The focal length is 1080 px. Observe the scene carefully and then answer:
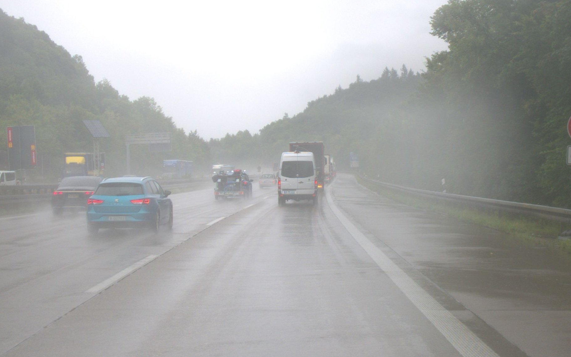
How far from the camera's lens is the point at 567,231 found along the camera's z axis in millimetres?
22900

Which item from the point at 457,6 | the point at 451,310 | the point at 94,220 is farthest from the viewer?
the point at 457,6

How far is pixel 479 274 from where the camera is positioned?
23.3m

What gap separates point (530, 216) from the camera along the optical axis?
2304 centimetres

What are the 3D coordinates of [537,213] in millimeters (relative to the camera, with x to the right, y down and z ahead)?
(5390, 738, 23079)

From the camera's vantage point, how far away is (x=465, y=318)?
11.4 meters

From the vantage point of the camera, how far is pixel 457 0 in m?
50.6

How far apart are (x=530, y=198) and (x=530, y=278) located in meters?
1.69

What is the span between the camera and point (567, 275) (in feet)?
75.0

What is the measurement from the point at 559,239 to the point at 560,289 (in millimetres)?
1055

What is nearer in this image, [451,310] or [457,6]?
[451,310]

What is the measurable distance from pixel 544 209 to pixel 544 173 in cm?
77

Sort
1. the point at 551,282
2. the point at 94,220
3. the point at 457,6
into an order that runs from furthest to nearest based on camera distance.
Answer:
1. the point at 457,6
2. the point at 94,220
3. the point at 551,282

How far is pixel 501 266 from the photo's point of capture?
2309cm

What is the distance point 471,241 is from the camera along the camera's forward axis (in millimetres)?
23292

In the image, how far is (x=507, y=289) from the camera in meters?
23.1

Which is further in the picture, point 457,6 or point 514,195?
point 457,6

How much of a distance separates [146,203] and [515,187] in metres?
8.36

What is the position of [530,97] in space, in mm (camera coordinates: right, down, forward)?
(5240, -1729, 23095)

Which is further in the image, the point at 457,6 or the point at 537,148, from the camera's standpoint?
the point at 457,6

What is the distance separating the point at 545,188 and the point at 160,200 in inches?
341

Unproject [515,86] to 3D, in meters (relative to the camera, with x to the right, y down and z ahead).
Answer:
(4.92, -1.94, 23.08)

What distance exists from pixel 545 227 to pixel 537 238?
352 mm
